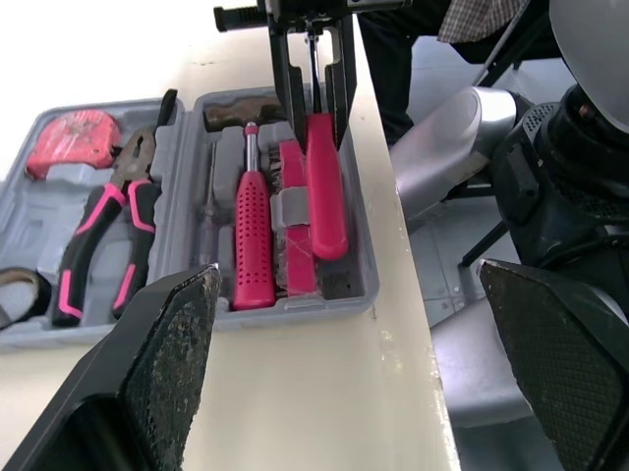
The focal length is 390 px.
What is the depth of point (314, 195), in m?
0.206
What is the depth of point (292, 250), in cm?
22.7
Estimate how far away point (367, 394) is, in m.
0.197
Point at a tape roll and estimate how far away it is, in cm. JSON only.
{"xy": [10, 275], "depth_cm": 22.5}
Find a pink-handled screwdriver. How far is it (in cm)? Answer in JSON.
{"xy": [254, 291], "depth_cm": 21.2}
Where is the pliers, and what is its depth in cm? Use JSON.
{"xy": [130, 185], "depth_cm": 25.4}
